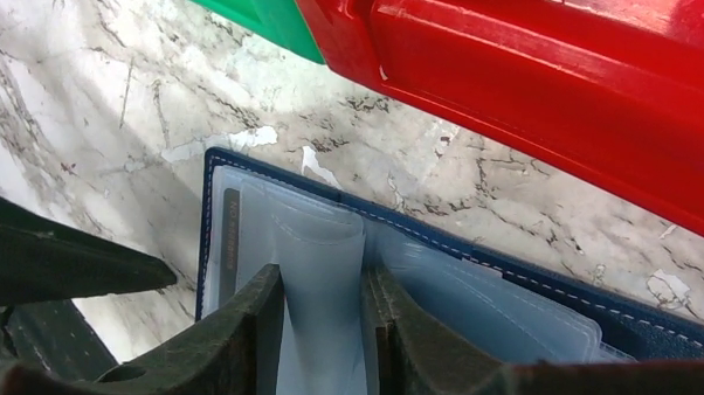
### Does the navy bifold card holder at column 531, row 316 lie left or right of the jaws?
right

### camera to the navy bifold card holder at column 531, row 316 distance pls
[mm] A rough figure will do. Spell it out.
one hundred twenty-six millimetres

